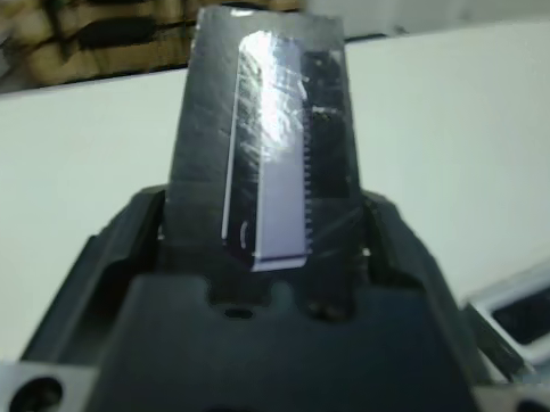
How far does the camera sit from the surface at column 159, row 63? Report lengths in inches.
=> 93.5 inches.
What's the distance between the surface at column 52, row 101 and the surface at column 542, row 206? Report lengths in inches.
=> 25.1 inches.
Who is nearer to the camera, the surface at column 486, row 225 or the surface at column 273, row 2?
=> The surface at column 486, row 225.
